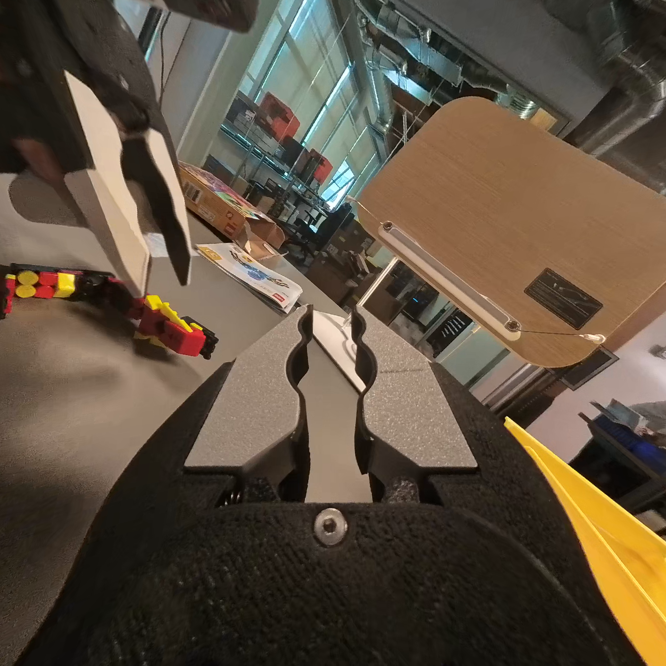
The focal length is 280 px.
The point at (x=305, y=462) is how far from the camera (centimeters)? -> 19.4 centimeters
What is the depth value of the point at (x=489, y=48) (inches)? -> 83.4 inches
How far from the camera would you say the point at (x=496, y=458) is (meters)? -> 0.065 meters
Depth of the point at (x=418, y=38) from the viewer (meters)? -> 2.862 meters
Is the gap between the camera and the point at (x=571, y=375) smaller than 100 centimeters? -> Nope
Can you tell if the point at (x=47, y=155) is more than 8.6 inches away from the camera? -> Nope
